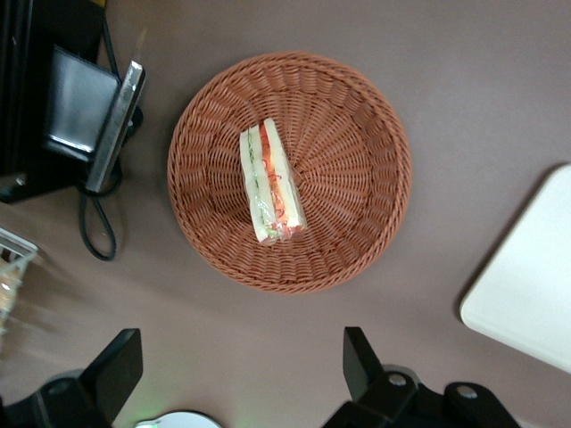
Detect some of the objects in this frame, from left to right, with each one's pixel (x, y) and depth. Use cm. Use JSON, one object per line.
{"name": "wrapped sandwich", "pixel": [10, 280], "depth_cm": 48.2}
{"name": "white plastic basket", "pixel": [16, 252], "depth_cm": 48.8}
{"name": "wrapped sandwich", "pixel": [277, 214], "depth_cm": 35.9}
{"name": "brown wicker basket", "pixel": [347, 149], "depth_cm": 43.8}
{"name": "white cutting board", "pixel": [521, 300], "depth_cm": 50.3}

